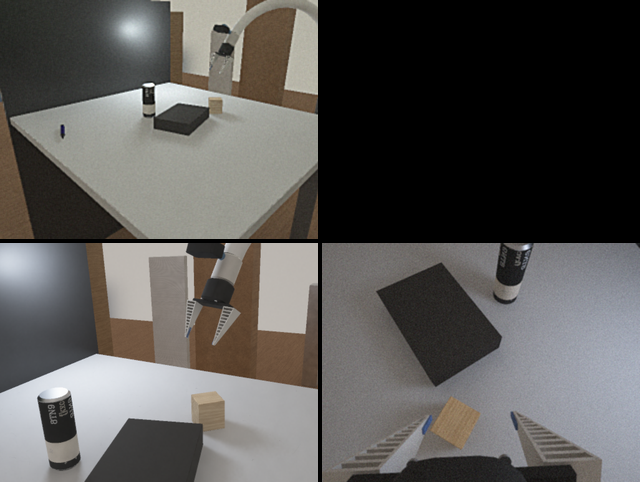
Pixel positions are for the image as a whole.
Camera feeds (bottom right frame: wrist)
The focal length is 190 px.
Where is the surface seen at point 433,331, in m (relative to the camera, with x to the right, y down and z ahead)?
(-0.083, -0.055, 0.322)

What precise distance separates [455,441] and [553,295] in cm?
36.9

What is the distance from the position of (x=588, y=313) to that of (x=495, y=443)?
1.098ft

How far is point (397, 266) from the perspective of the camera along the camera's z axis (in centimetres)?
43.0

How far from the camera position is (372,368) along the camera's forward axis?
33.8 centimetres

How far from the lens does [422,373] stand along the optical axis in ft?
1.11

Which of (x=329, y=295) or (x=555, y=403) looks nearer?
(x=555, y=403)

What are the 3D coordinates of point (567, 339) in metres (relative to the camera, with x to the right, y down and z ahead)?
(0.176, -0.048, 0.379)

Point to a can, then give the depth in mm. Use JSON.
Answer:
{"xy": [510, 270], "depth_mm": 318}

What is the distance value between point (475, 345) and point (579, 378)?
208 millimetres

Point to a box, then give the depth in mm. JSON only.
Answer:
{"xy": [439, 322], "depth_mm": 329}

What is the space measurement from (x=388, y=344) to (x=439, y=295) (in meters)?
0.14

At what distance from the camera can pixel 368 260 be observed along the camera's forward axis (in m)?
0.43

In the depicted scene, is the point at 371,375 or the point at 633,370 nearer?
the point at 371,375

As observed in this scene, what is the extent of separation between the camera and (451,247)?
0.46 meters

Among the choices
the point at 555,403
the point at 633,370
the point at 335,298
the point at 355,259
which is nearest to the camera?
the point at 555,403

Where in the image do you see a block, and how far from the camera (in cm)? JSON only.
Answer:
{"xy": [455, 422], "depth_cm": 25.2}

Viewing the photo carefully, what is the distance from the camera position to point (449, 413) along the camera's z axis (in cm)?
25.6

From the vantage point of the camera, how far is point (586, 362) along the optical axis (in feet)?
1.19

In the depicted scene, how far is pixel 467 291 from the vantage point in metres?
0.41
